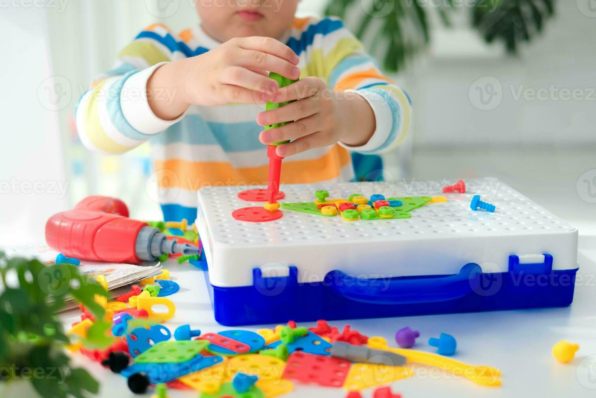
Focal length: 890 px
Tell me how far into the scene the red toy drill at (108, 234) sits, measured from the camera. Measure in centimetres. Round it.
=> 72
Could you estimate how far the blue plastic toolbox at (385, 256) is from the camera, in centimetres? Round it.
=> 63
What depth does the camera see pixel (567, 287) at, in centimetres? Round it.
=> 66
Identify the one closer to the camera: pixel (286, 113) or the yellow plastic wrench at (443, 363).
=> yellow plastic wrench at (443, 363)
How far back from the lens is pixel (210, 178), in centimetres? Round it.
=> 98
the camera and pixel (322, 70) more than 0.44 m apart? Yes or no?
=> Yes.
